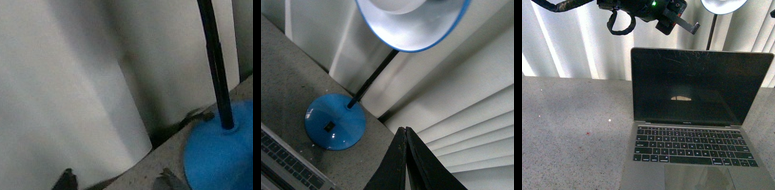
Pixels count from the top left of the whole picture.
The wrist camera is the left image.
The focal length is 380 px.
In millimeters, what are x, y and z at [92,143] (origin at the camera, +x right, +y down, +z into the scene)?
(-34, 48, 373)

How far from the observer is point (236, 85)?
0.456 metres

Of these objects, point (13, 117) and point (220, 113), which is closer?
point (13, 117)

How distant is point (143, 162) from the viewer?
42.6 cm

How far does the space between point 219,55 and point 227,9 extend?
65 millimetres

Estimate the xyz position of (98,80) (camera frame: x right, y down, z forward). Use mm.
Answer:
(-24, -12, 318)

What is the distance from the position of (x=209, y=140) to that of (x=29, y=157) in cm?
18.2

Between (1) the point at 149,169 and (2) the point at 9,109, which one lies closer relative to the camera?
(2) the point at 9,109

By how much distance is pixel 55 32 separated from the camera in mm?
265

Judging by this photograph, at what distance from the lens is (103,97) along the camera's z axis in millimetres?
331

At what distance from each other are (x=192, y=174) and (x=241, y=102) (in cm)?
9.7

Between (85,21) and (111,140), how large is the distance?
0.448 ft

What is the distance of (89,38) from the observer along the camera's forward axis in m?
0.295

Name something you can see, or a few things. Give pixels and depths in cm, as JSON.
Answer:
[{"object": "thin black pole", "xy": [205, 12], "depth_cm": 27.4}]

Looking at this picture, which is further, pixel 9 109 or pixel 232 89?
pixel 232 89

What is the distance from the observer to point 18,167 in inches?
13.56

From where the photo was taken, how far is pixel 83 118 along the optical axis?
34.1cm

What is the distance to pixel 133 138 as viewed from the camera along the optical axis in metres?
0.403
